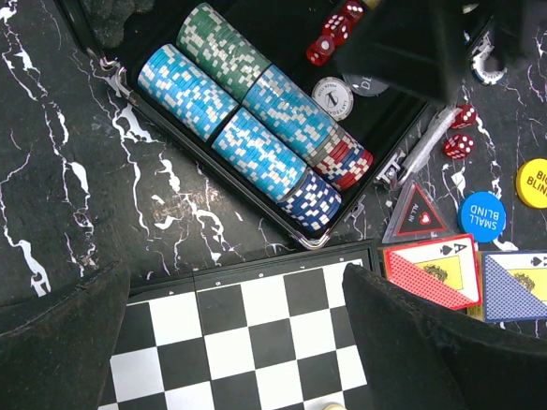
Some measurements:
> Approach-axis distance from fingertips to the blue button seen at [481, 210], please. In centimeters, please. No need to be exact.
16cm
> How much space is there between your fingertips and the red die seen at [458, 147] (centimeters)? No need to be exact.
30cm
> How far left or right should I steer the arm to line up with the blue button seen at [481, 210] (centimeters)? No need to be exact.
Right: 24cm
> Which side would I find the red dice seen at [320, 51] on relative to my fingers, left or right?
Right
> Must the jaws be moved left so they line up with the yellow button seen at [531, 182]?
No
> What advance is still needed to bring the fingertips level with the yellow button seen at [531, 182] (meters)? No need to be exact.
0.19m
